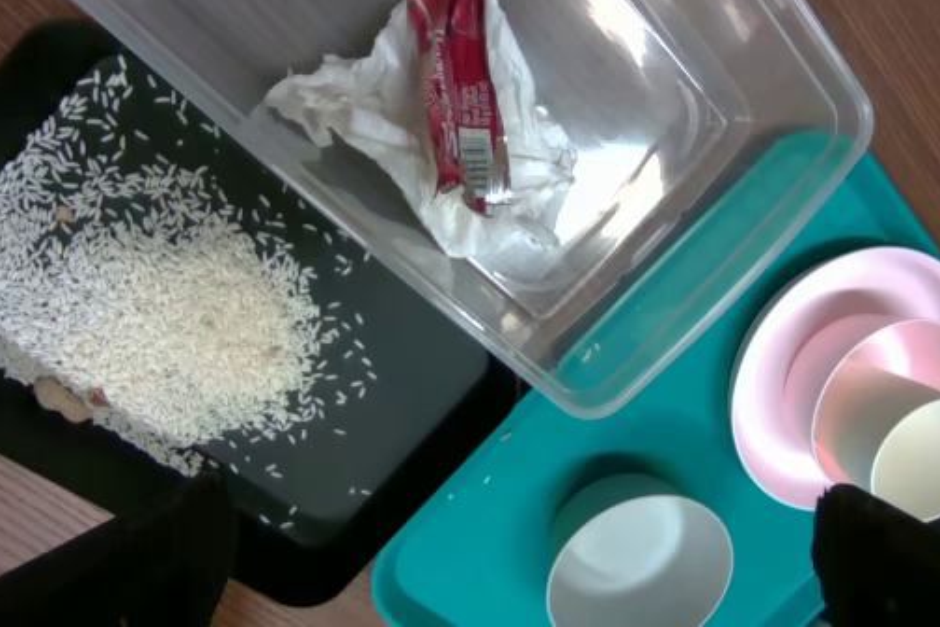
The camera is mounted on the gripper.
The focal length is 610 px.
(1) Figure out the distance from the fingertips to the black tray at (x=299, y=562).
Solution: 12.7 inches
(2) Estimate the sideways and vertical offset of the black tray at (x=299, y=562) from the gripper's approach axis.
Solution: 5.4 inches to the left and 9.0 inches down
